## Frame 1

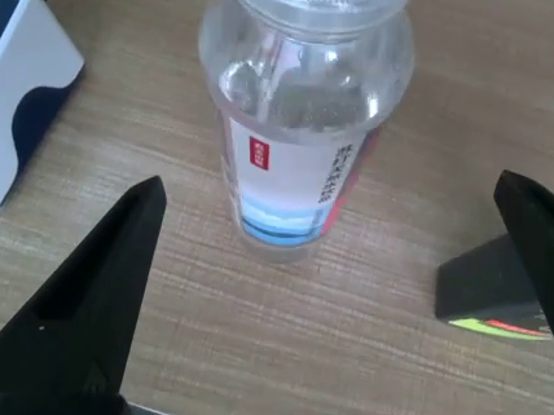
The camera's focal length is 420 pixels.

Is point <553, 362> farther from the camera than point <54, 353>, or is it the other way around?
It's point <553, 362>.
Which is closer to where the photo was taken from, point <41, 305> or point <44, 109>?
Point <41, 305> is nearer.
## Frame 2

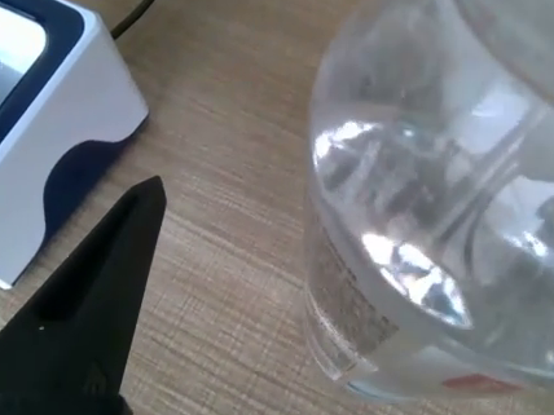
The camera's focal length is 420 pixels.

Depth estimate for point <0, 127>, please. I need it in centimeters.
18.0 cm, roughly.
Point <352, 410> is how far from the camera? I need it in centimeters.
Point <352, 410> sits about 18.7 cm away.
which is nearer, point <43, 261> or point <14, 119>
It's point <14, 119>.
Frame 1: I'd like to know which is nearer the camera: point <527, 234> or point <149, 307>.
It looks like point <527, 234> is nearer.
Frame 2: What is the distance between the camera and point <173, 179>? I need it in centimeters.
Somewhere near 22.8 cm.
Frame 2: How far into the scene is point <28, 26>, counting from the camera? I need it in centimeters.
20.0 cm from the camera.
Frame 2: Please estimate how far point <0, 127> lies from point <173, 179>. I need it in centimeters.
My estimate is 7.9 cm.
